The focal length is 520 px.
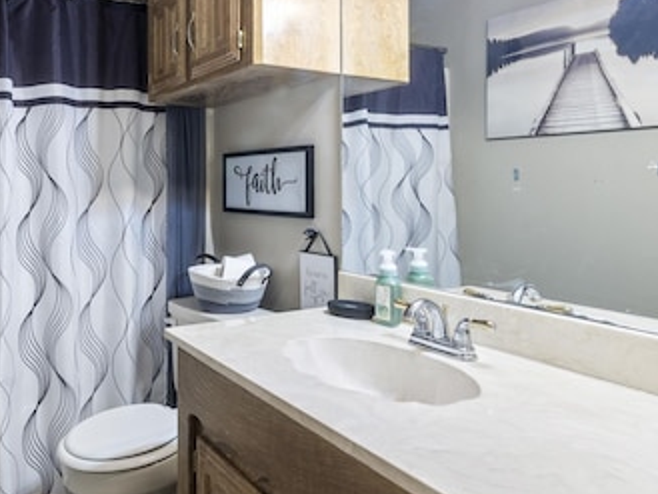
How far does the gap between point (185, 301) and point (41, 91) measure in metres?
1.03

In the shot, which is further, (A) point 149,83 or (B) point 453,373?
(A) point 149,83

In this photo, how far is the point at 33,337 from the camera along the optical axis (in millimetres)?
1845

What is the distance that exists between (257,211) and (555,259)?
1078 mm

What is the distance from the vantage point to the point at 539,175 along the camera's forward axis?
1.29 m

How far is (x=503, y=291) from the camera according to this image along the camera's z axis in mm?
1347

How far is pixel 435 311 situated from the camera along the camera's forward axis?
1.27 metres

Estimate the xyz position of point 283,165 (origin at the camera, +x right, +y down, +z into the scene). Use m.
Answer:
(-0.18, -0.30, 1.88)

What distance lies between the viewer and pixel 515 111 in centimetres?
132

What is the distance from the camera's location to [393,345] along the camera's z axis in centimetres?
129

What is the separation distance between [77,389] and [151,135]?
109 centimetres

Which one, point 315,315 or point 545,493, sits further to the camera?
point 315,315

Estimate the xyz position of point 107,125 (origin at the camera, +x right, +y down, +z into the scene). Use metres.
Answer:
(-0.92, -0.50, 1.94)

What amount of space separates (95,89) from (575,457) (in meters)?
1.90

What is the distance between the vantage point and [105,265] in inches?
78.8

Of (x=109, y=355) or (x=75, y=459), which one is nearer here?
(x=75, y=459)

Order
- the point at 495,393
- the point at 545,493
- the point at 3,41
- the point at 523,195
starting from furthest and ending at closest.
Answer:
the point at 3,41
the point at 523,195
the point at 495,393
the point at 545,493

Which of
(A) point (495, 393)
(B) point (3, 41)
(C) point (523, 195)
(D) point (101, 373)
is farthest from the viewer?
(D) point (101, 373)

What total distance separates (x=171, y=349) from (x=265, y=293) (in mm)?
591

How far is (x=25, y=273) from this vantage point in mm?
1791

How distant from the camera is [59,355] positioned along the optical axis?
1.92m

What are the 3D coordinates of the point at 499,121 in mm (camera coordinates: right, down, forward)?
(389, -313, 1347)

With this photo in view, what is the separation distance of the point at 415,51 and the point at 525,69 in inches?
12.6
